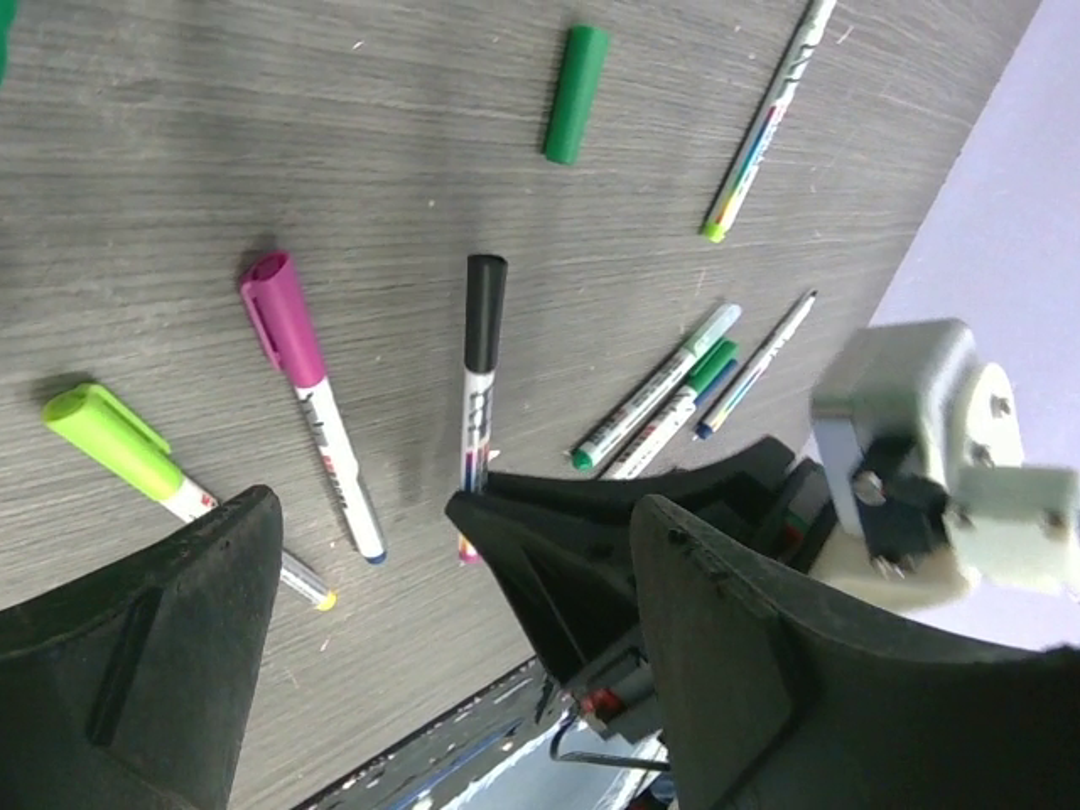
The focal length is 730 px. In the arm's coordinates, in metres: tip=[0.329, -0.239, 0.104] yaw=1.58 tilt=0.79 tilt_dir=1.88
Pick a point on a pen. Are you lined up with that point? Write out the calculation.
Pen: at (269, 287)
Where the gripper would land if lowered vertically: (234, 335)
Offset right in the image ≈ 0.007 m
Offset up in the image ≈ 0.016 m
Image right, in the arm's axes = (cos(yaw), sin(yaw)) = (cos(1.58), sin(1.58)) = (-0.009, 1.000)
Image up, in the arm's axes = (-sin(yaw), cos(yaw)) = (-1.000, -0.009)
Move = offset right * image right + offset up * image up = 0.007 * (-0.009, 1.000) + 0.016 * (-1.000, -0.009) = (-0.016, 0.007) m
New position = tip + move = (0.329, -0.239) + (-0.016, 0.007) = (0.313, -0.232) m
Length of the move = sqrt((-0.016)^2 + 0.007^2) = 0.017 m
Lined up (within 0.02 m)? 0.017 < 0.02, so yes
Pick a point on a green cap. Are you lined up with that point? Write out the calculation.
Green cap: at (85, 414)
Where the gripper would land if lowered vertically: (234, 335)
Offset right in the image ≈ -0.044 m
Offset up in the image ≈ 0.001 m
Image right, in the arm's axes = (cos(yaw), sin(yaw)) = (cos(1.58), sin(1.58)) = (-0.009, 1.000)
Image up, in the arm's axes = (-sin(yaw), cos(yaw)) = (-1.000, -0.009)
Move = offset right * image right + offset up * image up = -0.044 * (-0.009, 1.000) + 0.001 * (-1.000, -0.009) = (-0.001, -0.044) m
New position = tip + move = (0.329, -0.239) + (-0.001, -0.044) = (0.328, -0.283) m
Length of the move = sqrt((-0.001)^2 + (-0.044)^2) = 0.044 m
Lined up (within 0.02 m)? 0.044 >= 0.02, so no
